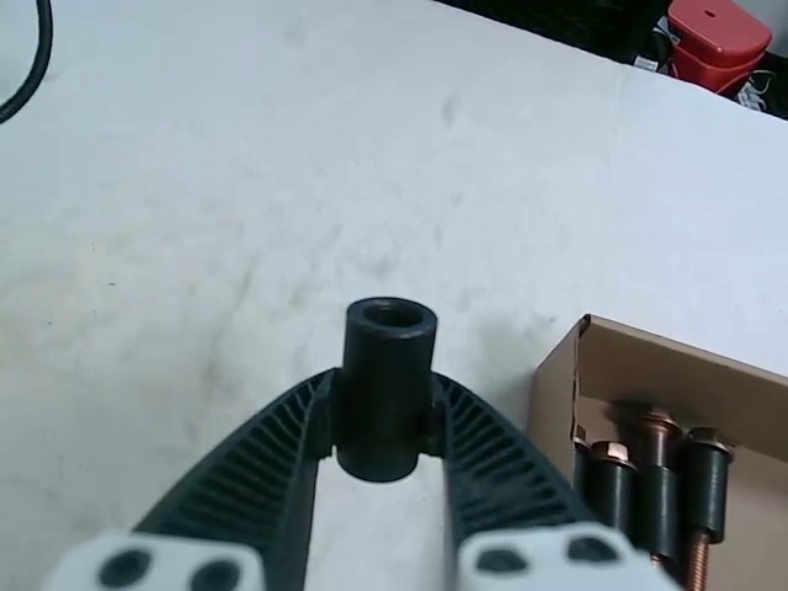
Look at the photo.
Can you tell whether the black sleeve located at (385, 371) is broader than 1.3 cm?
yes
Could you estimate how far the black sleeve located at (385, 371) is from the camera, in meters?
0.120
